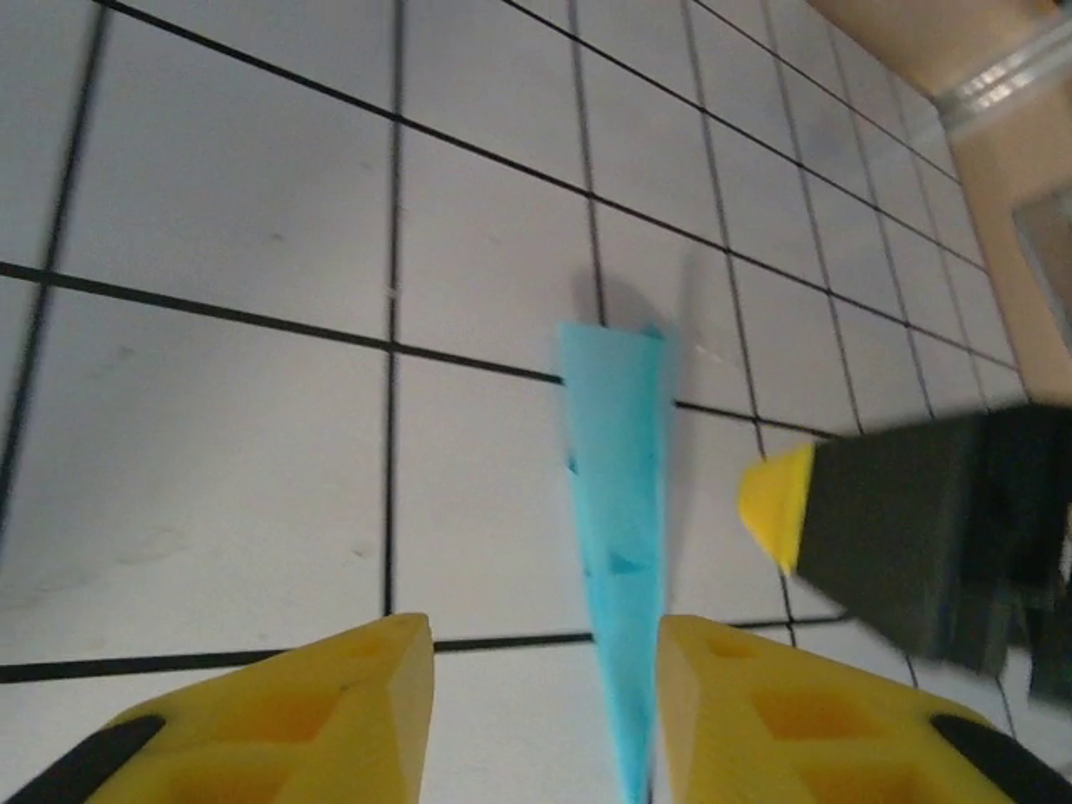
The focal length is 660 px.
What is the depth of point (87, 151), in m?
0.193
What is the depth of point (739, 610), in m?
0.292
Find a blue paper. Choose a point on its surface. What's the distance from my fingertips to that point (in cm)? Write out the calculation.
Where the fingertips would meet: pixel (542, 647), depth ≈ 9.4 cm
Blue paper: pixel (620, 376), depth ≈ 29.1 cm
Forward = object depth - fingertip depth = 29.1 - 9.4 = 19.7 cm
Right of the fingertips ≈ 3.7 cm
Down from the fingertips ≈ -4.7 cm
Straight-line distance = √(forward² + right² + down²) = √(19.7² + 3.7² + (-4.7)²) = 20.6 cm
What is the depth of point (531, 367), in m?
0.265
